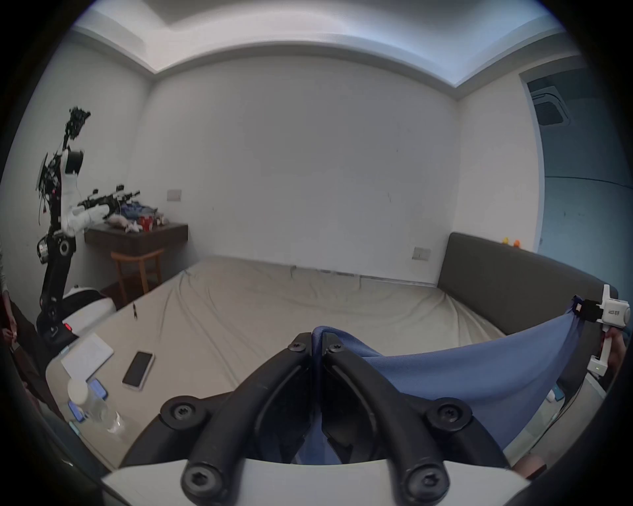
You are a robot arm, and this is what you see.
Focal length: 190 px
| more remote of the surface at column 453, row 224 and the surface at column 215, row 351 | surface at column 453, row 224 |
| the surface at column 345, row 283 depth from viewpoint (metres) | 1.3 |
| camera depth of the surface at column 317, row 200 (metres) | 1.3 |
| camera range to the surface at column 180, row 205 (metres) | 1.3 |
